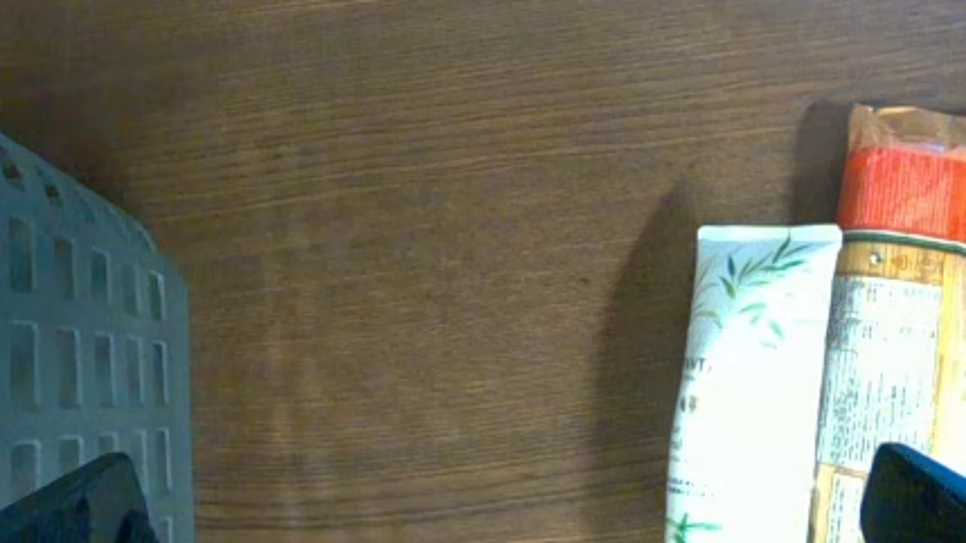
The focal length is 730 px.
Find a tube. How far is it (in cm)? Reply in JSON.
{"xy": [744, 431], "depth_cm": 29.6}
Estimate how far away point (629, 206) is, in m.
0.365
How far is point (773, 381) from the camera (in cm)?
29.8
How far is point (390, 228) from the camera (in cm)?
37.6
